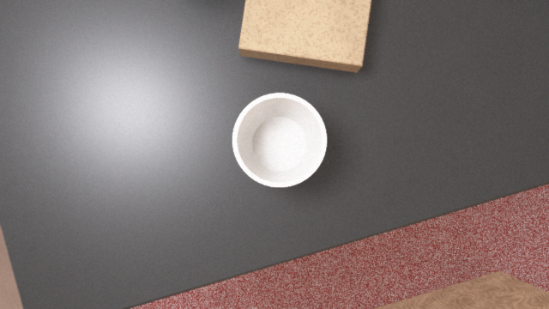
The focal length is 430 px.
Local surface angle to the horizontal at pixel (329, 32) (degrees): 0
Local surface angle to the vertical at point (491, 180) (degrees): 90
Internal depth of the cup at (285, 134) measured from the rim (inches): 1.6
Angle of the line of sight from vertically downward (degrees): 2
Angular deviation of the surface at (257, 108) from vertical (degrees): 10
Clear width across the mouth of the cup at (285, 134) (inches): 2.1
